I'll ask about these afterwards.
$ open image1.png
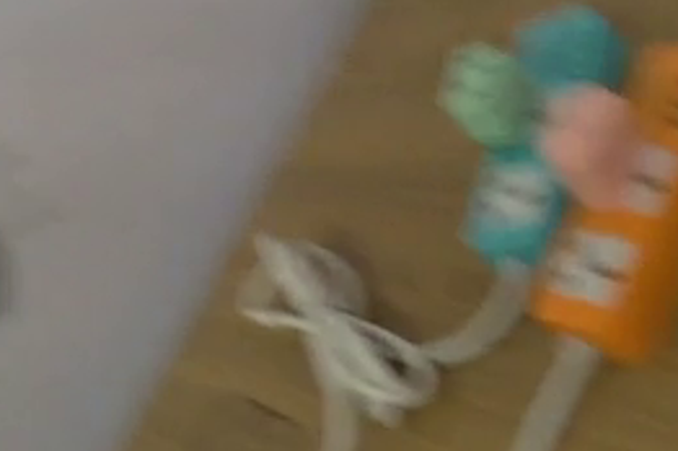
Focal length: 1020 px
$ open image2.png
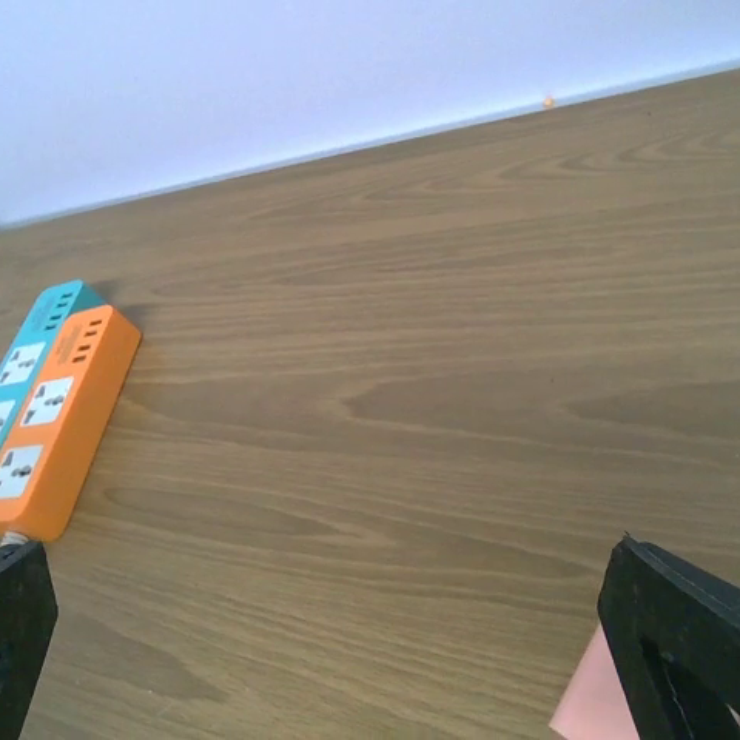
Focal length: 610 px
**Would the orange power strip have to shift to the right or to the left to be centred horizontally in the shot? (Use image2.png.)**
right

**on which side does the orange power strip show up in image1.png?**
right

